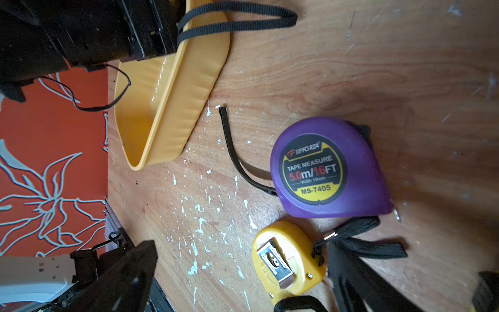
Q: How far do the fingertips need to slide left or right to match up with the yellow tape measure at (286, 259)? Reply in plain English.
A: For the fingers to line up with the yellow tape measure at (286, 259), the hand should shift 0.034 m right.
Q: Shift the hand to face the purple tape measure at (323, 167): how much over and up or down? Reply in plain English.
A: The gripper is lined up with the purple tape measure at (323, 167) once it moves 0.050 m right and 0.030 m up.
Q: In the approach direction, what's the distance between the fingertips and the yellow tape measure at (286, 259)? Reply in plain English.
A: The approach depth from the fingertips to the yellow tape measure at (286, 259) is about 0.031 m.
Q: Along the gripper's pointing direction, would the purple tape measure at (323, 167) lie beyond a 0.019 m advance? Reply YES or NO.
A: YES
